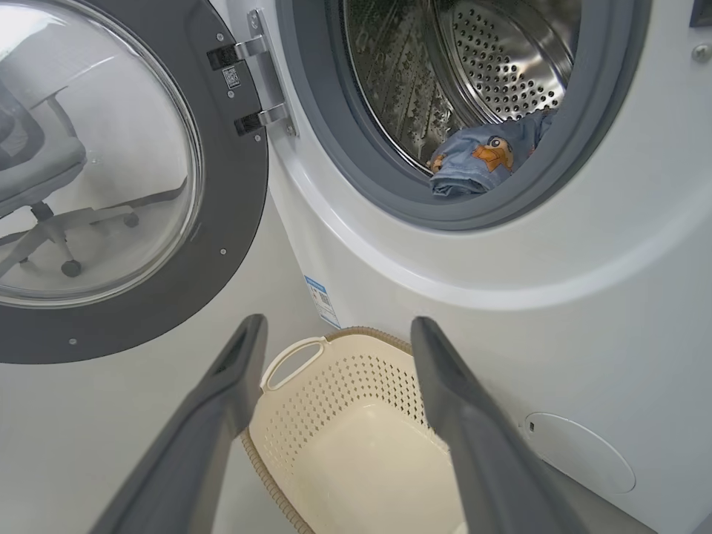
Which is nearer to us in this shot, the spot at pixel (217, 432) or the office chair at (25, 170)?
spot at pixel (217, 432)
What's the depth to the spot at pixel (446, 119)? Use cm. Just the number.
55.2
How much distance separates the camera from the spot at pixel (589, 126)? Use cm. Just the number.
21.9
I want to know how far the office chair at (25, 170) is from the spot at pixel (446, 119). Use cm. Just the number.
52.7
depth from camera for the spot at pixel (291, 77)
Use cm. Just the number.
40.0
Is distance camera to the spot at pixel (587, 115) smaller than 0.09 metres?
no
